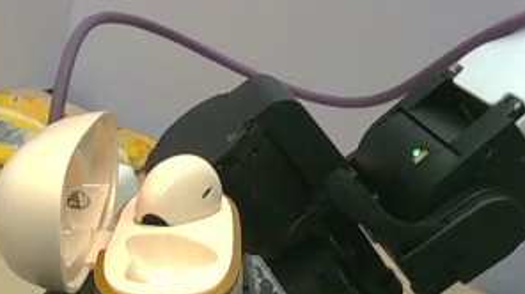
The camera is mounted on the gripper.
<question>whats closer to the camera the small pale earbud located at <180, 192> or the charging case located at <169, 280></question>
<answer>The charging case.</answer>
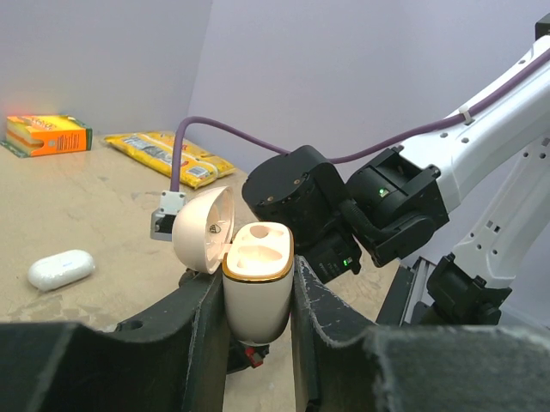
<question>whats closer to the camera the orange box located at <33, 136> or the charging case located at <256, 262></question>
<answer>The charging case.</answer>
